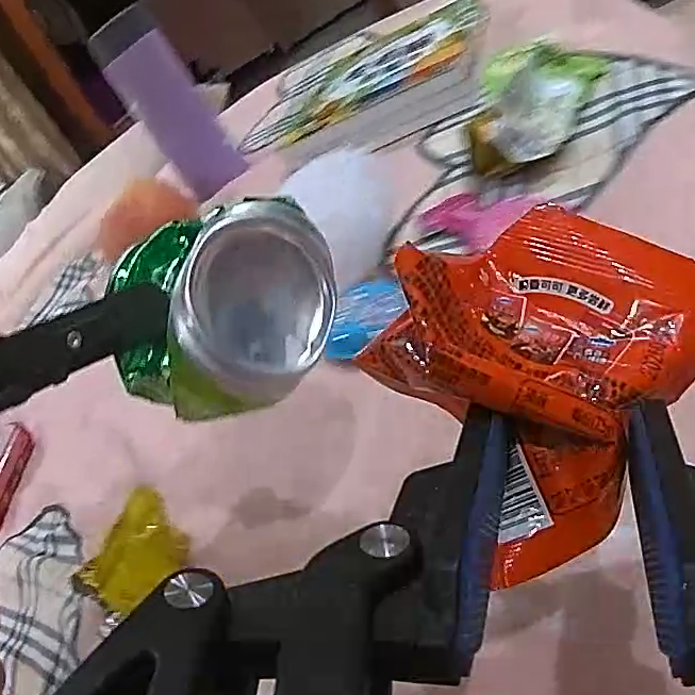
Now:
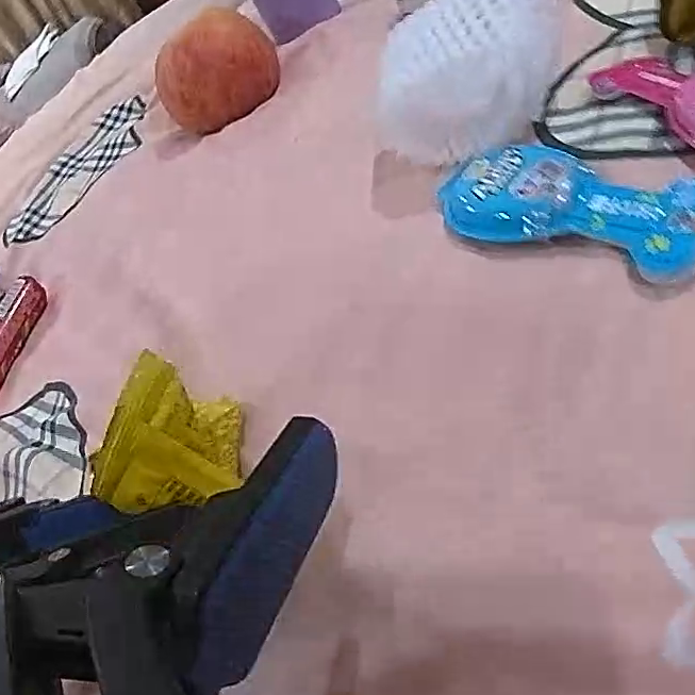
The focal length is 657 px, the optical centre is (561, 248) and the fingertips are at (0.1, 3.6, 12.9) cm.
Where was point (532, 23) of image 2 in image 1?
[363, 189]
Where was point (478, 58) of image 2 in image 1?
[323, 223]
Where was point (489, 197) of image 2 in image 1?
[342, 329]
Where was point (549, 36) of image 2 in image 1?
[378, 197]
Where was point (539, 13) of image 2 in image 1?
[367, 180]
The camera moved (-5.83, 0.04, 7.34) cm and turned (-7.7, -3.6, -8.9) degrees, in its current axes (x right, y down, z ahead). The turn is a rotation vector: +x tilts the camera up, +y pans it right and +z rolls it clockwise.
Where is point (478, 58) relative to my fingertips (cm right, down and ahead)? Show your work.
In image 1: (323, 223)
Lens distortion: too large to triangulate
Depth ≈ 23.2 cm
Right of the camera ≈ -3.0 cm
Down from the camera ≈ -7.0 cm
From the fingertips = (right, down, depth) - fingertips = (-3.0, -7.0, 23.2) - (0.1, 3.6, 12.9) = (-3.1, -10.6, 10.3) cm
Between the fingers? no
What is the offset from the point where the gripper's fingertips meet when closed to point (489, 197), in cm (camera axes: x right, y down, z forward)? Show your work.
In image 1: (342, 329)
Lens distortion: too large to triangulate
Depth ≈ 22.2 cm
Right of the camera = (x - centre x) · depth / focal length = (489 - 561) · 22.2 / 657 = -2.4 cm
Down from the camera = (y - centre y) · depth / focal length = (197 - 248) · 22.2 / 657 = -1.7 cm
From the fingertips = (right, down, depth) - fingertips = (-2.4, -1.7, 22.2) - (0.1, 3.6, 12.9) = (-2.5, -5.3, 9.3) cm
Between the fingers? no
